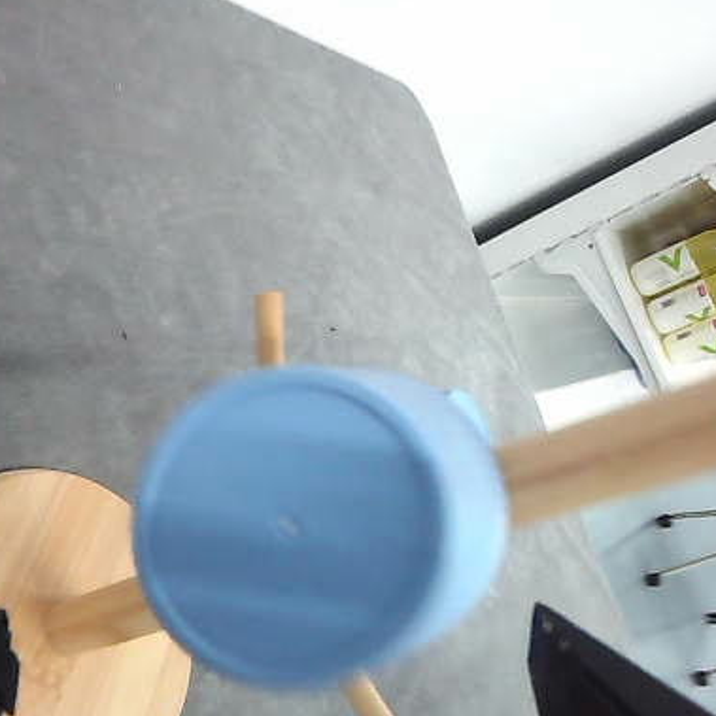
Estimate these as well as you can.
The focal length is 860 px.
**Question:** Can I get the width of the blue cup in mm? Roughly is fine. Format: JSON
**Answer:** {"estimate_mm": 96}

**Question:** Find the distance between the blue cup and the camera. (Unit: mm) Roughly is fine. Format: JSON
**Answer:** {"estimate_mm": 202}

